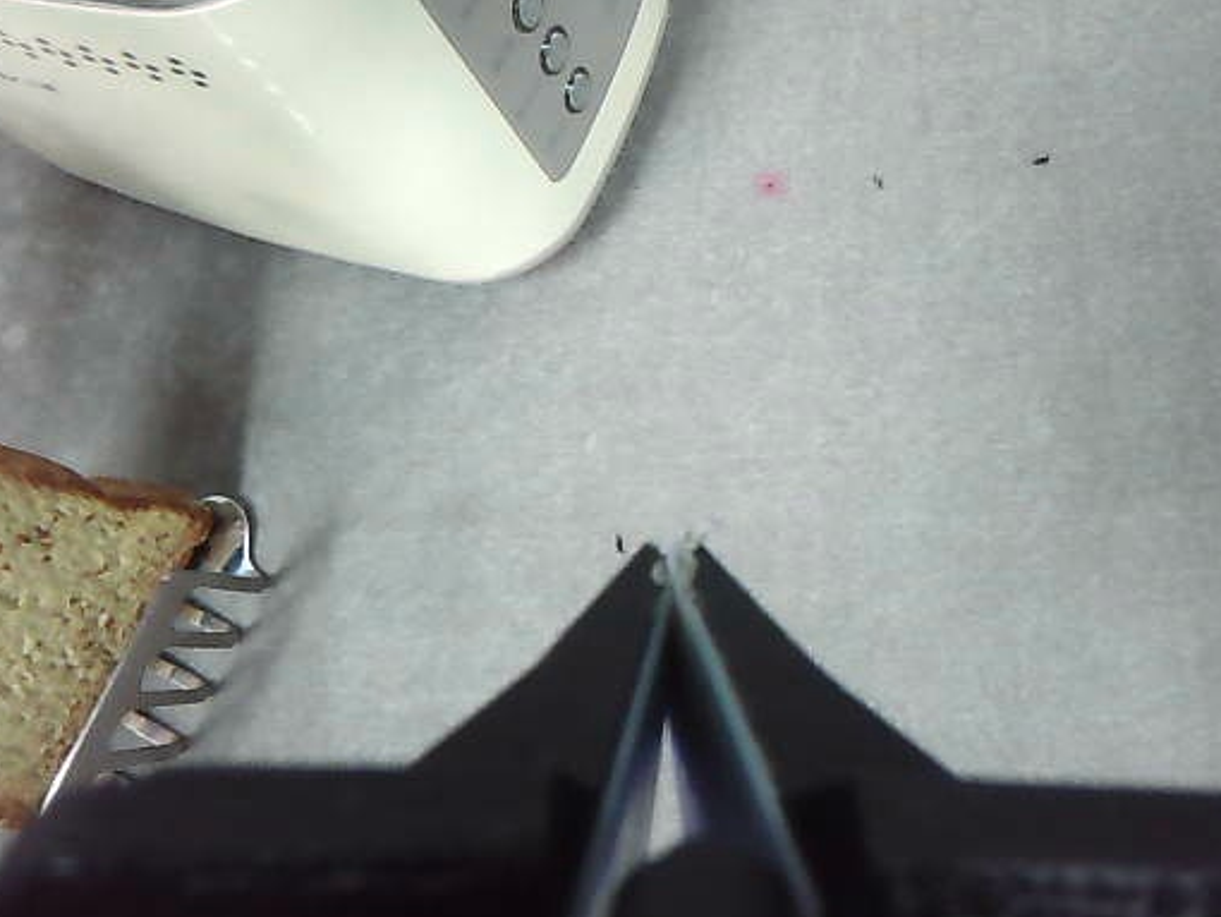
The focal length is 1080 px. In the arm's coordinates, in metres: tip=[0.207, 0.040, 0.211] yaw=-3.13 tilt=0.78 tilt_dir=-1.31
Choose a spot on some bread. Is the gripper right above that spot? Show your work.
Bread: at (25, 626)
Going straight down, the gripper lands at: (844, 692)
Gap right in the image ≈ -0.225 m
Gap up in the image ≈ 0.014 m
Image right, in the arm's axes = (cos(yaw), sin(yaw)) = (cos(-3.13), sin(-3.13)) = (-1.000, -0.012)
Image up, in the arm's axes = (-sin(yaw), cos(yaw)) = (0.012, -1.000)
Move = gap right × image right + gap up × image up = -0.225 × (-1.000, -0.012) + 0.014 × (0.012, -1.000) = (0.225, -0.011) m
New position = tip + move = (0.207, 0.040) + (0.225, -0.011) = (0.432, 0.029) m
Distance to move = √(0.225² + (-0.011)²) = 0.225 m
Lined up (within 0.02 m)? 0.225 ≥ 0.02, so no
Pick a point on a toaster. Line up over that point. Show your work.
Toaster: at (266, 49)
Going straight down, the gripper lands at: (844, 692)
Gap right in the image ≈ -0.105 m
Gap up in the image ≈ 0.121 m
Image right, in the arm's axes = (cos(yaw), sin(yaw)) = (cos(-3.13), sin(-3.13)) = (-1.000, -0.012)
Image up, in the arm's axes = (-sin(yaw), cos(yaw)) = (0.012, -1.000)
Move = gap right × image right + gap up × image up = -0.105 × (-1.000, -0.012) + 0.121 × (0.012, -1.000) = (0.106, -0.120) m
New position = tip + move = (0.207, 0.040) + (0.106, -0.120) = (0.313, -0.080) m
Distance to move = √(0.106² + (-0.120)²) = 0.160 m
Lined up before moving (within 0.02 m)? 0.160 ≥ 0.02, so no
